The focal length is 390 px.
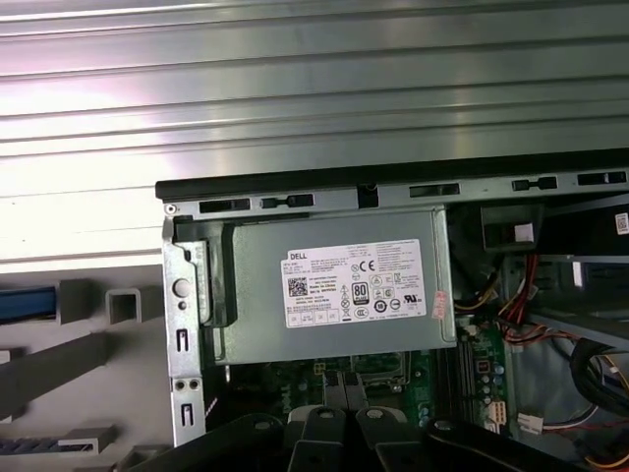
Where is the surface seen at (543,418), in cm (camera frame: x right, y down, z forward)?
(21.6, 16.7, 36.2)

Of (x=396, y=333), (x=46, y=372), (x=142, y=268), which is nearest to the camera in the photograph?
(x=396, y=333)

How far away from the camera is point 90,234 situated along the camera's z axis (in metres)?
0.374

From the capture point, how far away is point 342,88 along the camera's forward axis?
379 millimetres

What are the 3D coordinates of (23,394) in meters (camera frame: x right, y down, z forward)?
(-0.192, 0.101, 0.253)

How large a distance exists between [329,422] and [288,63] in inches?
13.92

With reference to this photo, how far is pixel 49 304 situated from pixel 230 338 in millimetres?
208

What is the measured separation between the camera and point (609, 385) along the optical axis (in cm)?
32.5

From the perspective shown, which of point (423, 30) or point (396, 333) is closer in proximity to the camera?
point (396, 333)

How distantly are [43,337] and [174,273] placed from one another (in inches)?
10.11

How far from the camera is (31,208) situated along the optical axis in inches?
14.77

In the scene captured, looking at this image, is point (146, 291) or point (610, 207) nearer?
point (610, 207)

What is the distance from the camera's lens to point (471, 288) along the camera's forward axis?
0.363m

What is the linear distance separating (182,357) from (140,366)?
0.661ft

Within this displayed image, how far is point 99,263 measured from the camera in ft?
1.224

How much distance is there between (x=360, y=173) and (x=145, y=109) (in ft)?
0.897

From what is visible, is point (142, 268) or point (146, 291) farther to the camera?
point (142, 268)

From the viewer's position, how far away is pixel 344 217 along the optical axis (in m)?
0.215

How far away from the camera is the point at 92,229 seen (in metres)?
0.374

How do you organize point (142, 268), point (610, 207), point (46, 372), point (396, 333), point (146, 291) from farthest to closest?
point (142, 268) → point (146, 291) → point (46, 372) → point (610, 207) → point (396, 333)

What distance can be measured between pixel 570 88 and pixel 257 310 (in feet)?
1.249

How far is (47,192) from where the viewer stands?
376mm

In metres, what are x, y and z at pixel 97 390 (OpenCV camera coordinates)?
(-0.204, 0.141, 0.363)
